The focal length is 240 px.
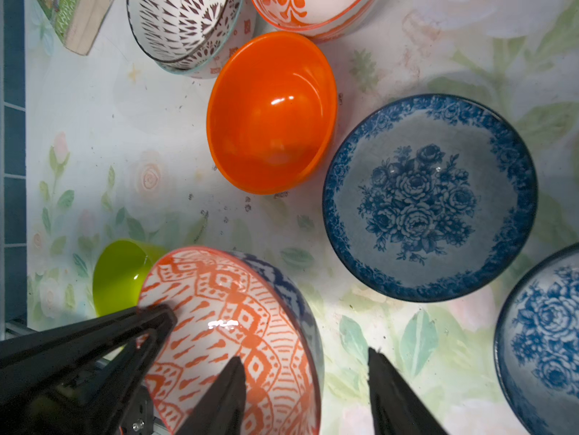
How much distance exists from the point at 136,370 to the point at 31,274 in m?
0.511

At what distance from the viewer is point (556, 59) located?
161 millimetres

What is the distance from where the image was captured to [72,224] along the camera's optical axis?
403 mm

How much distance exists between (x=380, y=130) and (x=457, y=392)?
19.6 centimetres

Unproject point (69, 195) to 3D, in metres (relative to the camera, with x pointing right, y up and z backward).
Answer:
(-0.349, 0.031, -0.407)

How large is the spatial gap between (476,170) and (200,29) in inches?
10.94

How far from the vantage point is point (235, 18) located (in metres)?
0.201

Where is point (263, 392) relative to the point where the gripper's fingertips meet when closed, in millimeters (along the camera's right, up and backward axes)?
(-20, -43, -49)

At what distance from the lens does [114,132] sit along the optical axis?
0.359 metres

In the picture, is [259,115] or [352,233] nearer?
[352,233]

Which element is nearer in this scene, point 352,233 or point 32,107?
point 352,233

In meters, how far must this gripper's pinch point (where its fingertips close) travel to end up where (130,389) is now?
0.091

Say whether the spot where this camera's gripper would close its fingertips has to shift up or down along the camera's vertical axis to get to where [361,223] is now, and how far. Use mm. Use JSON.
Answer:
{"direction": "up", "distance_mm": 49}

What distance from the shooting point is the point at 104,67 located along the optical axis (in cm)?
36.8

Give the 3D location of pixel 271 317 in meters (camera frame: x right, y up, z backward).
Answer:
(-0.010, -0.055, -0.144)

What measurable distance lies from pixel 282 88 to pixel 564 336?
10.48 inches

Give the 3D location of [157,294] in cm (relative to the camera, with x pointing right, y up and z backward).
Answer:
(-7.4, -4.1, -14.1)

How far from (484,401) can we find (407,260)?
116mm

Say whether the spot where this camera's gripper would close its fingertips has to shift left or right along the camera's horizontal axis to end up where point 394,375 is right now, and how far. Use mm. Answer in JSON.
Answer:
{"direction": "right", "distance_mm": 28}

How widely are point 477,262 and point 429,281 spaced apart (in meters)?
0.029

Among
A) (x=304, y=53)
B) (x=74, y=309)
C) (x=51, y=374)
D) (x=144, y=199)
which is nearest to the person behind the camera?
(x=51, y=374)

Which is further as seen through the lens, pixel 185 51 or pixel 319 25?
pixel 185 51

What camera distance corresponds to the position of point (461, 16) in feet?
0.606

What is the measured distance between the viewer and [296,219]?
240 millimetres

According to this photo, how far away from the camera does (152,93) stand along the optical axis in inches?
12.87

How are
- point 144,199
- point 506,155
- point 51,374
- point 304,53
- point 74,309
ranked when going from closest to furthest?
1. point 51,374
2. point 506,155
3. point 304,53
4. point 144,199
5. point 74,309

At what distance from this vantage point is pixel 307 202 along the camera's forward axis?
0.772 ft
